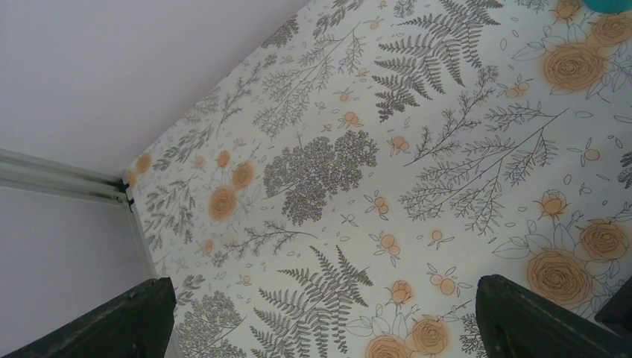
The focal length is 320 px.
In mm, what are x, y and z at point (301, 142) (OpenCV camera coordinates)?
(-17, -39, 355)

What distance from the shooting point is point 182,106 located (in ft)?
1.48

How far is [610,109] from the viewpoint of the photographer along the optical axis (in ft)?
0.81

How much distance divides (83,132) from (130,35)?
0.15m

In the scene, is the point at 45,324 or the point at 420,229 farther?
the point at 45,324

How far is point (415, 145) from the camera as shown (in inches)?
11.95

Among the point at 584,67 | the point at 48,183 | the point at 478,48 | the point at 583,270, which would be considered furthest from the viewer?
the point at 48,183

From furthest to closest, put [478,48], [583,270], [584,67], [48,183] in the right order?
[48,183]
[478,48]
[584,67]
[583,270]

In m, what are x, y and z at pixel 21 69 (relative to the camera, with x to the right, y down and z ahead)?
(-0.293, -0.107, 0.317)

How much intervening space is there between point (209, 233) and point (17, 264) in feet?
0.62

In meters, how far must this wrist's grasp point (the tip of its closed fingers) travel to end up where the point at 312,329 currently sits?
0.23

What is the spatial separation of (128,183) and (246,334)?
1.004 ft

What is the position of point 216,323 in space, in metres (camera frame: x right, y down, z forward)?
(-0.108, 0.155, 0.344)

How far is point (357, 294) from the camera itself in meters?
0.29

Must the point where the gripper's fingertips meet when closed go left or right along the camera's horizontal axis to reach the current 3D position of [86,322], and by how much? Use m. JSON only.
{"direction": "left", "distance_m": 0.049}

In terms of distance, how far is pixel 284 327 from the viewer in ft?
1.02

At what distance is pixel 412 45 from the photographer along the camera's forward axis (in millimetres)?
329

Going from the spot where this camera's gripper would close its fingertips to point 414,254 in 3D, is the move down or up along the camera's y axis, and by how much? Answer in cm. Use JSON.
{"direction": "down", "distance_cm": 3.2}

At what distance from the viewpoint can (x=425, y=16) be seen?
13.02 inches

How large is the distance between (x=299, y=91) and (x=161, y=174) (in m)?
0.22

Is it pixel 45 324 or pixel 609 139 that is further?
pixel 45 324

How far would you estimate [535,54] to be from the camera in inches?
11.00

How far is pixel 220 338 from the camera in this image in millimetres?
337

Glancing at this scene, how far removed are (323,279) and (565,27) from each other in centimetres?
31.0

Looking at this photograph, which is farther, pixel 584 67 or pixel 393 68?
pixel 393 68

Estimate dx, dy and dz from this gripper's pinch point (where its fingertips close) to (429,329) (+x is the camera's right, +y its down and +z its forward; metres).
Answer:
(0.090, 0.089, 0.167)

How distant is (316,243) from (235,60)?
274mm
